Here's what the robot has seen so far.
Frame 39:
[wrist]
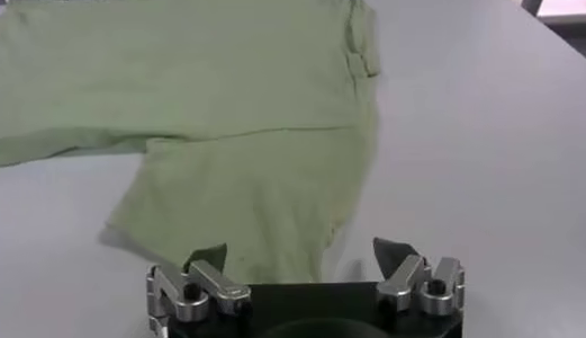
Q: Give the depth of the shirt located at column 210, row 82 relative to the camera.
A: ~0.413 m
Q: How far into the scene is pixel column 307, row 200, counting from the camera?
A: ~0.274 m
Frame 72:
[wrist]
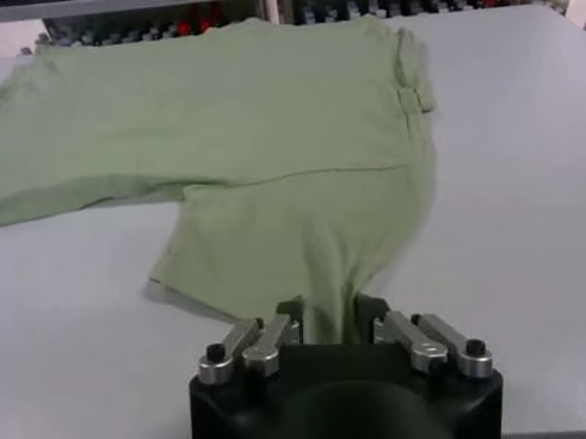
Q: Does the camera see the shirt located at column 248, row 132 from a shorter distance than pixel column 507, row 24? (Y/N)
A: Y
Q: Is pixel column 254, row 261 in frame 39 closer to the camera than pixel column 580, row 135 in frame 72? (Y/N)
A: Y
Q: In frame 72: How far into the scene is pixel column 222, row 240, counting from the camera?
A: ~0.269 m
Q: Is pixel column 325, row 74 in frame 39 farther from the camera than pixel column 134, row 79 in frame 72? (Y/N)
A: N
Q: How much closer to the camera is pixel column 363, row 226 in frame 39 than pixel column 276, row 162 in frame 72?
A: 0.065 m
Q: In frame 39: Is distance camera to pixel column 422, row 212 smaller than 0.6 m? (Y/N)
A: Y
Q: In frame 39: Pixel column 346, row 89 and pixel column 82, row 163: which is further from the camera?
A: pixel column 346, row 89
